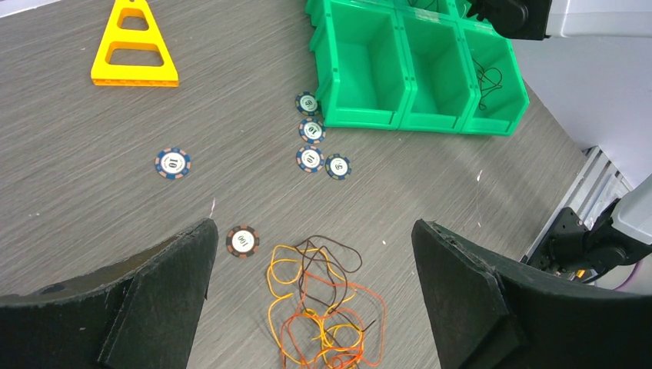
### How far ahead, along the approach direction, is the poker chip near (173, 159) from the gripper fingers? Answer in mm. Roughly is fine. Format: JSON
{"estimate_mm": 207}

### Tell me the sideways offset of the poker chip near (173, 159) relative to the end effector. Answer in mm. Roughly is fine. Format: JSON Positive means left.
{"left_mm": 185}

